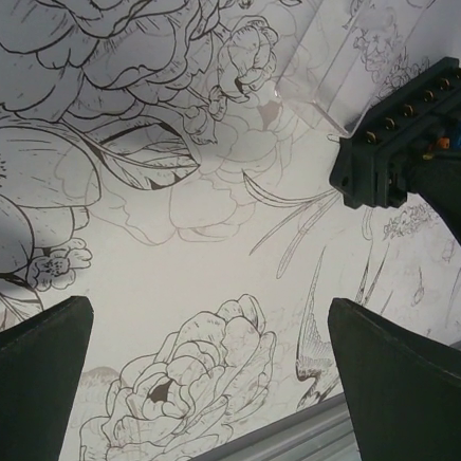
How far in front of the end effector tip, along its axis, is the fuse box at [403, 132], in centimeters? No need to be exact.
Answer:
10cm
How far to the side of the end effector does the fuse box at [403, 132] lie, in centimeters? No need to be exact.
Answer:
right 10cm
